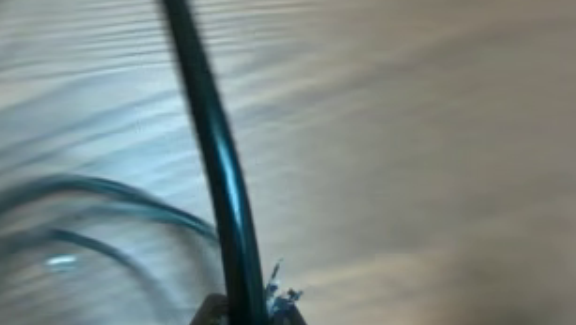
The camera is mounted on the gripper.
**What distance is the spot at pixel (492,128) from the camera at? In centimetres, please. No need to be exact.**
Around 38 cm.

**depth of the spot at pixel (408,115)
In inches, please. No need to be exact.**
The camera is 14 in from the spot at pixel (408,115).

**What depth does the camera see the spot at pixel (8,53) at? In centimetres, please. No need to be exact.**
The spot at pixel (8,53) sits about 29 cm away.

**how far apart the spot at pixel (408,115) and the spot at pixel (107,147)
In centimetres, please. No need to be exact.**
17 cm or so.

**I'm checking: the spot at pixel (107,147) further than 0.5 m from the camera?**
no

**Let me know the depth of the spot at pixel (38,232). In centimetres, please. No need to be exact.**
The spot at pixel (38,232) sits about 28 cm away.

